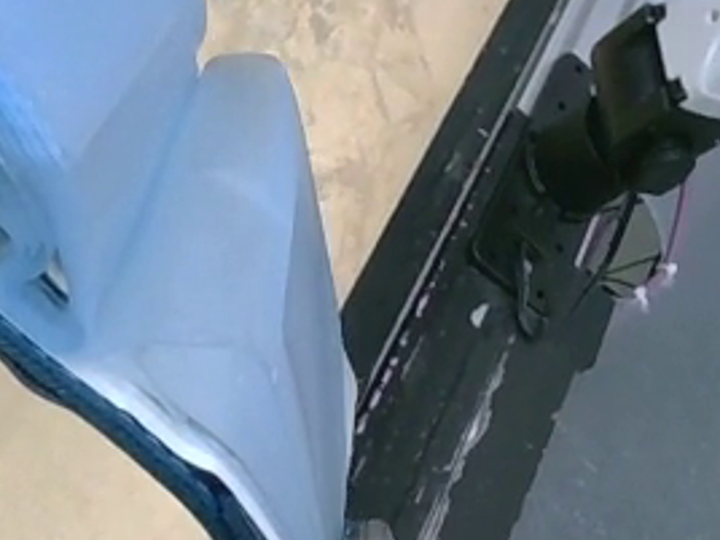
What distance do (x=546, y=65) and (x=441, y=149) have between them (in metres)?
0.129

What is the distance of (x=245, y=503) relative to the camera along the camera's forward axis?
9.0 centimetres

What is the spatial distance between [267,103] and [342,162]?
0.470 metres

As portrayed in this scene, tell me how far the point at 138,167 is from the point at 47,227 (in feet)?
0.092

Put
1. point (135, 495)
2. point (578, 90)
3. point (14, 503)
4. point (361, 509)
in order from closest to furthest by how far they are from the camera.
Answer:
point (14, 503)
point (135, 495)
point (361, 509)
point (578, 90)

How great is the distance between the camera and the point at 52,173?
8.1cm

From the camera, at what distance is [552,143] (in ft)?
2.202

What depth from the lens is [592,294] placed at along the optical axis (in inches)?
26.98

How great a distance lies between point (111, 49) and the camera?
103 mm

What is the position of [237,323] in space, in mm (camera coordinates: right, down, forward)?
(-12, 6, 107)

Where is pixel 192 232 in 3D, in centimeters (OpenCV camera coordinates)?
(-1.8, -0.4, 11.5)

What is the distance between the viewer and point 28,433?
47.2 centimetres

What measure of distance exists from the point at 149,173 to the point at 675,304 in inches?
25.88

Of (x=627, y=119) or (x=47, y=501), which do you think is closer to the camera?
(x=47, y=501)

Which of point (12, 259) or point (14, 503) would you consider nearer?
point (12, 259)

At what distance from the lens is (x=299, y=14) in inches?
25.31

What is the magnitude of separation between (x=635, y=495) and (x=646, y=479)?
0.016 metres

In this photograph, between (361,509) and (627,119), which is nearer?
(361,509)

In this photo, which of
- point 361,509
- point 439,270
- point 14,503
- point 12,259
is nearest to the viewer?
point 12,259

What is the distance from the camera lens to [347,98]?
0.640m

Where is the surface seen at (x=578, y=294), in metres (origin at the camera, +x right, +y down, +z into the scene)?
(0.142, 0.016, 0.675)

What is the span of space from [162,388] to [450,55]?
634 millimetres

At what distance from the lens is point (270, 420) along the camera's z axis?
0.102 meters
